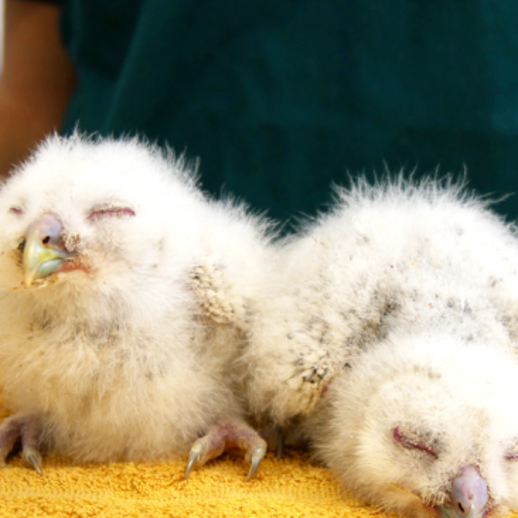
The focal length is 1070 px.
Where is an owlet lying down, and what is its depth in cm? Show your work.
Location: (419, 353)
Opposite edges: (334, 208), (515, 508)
Apparent size = √((515 - 334)² + (508 - 208)²) = 350 px
Real size ≈ 8.5 cm
Depth = focal length × real size / apparent size = 1070 × 8.5 / 350 = 26.0 cm
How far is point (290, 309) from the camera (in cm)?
26.2
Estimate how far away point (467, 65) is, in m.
0.36
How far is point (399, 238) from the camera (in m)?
0.27
